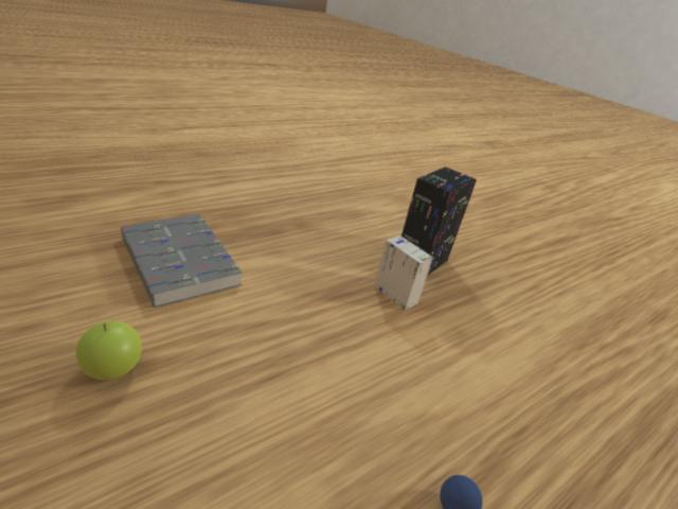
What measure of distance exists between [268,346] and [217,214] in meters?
0.352

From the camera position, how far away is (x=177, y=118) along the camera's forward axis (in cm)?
122.5

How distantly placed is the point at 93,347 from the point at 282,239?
38.8 centimetres

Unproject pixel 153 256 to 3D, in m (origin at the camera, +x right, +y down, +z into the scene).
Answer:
(-0.280, 0.002, 0.638)

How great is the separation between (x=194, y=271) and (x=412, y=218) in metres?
0.357

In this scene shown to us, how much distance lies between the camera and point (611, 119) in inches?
89.17

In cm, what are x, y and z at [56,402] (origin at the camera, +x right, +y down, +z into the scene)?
(-29.8, 15.6, 44.7)

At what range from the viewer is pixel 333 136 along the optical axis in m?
1.310

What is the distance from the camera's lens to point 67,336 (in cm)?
52.0

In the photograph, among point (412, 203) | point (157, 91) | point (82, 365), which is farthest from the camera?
point (157, 91)

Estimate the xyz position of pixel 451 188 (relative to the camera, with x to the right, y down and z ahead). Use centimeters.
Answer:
(17.7, -10.4, 66.3)

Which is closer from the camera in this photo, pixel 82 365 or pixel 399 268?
pixel 82 365

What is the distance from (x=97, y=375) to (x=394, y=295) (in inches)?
16.30

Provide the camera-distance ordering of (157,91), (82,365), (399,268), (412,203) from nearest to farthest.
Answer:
(82,365) → (399,268) → (412,203) → (157,91)

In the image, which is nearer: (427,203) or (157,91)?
(427,203)

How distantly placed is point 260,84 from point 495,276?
4.312 feet

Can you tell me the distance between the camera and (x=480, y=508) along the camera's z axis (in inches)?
15.60

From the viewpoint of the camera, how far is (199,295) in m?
0.618

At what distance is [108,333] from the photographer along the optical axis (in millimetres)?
458

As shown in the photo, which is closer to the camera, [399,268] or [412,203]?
[399,268]

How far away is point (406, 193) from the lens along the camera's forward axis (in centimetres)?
103.7

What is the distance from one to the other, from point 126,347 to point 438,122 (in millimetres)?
1468

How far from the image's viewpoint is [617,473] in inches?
18.99
